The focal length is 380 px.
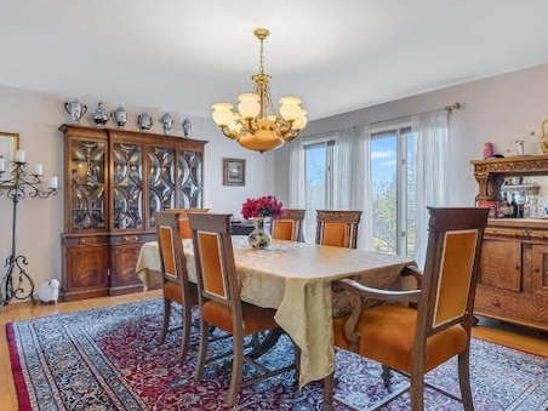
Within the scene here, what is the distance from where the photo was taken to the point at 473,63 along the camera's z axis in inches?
137

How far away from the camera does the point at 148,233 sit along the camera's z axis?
492 centimetres

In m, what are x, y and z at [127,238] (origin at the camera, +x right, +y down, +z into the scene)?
(-1.81, 0.41, 4.75)

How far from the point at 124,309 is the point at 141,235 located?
1.15 meters

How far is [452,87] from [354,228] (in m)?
2.06

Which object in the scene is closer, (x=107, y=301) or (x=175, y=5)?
(x=175, y=5)

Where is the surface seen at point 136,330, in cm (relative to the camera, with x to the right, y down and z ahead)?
(-120, 109, 333)

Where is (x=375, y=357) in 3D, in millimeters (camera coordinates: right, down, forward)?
(474, 709, 1764)

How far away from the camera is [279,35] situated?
2.96m

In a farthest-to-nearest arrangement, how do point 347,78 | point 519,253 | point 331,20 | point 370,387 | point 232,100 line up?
point 232,100
point 347,78
point 519,253
point 331,20
point 370,387

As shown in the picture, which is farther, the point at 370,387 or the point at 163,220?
the point at 163,220

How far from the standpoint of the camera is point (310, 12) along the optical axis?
2603 millimetres

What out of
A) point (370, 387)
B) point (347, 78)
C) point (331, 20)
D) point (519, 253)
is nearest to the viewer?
point (370, 387)

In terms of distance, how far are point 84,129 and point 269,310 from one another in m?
3.43

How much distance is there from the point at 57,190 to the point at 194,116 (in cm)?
211

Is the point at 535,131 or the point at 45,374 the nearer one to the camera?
the point at 45,374

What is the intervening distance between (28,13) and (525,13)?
3.42 meters

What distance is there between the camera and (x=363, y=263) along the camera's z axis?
2270mm

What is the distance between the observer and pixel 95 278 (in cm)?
456

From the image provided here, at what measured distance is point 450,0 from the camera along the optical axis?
2.42 meters

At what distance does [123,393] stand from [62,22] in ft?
8.42

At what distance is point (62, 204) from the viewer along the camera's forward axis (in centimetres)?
456

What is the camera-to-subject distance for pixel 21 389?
2.27m
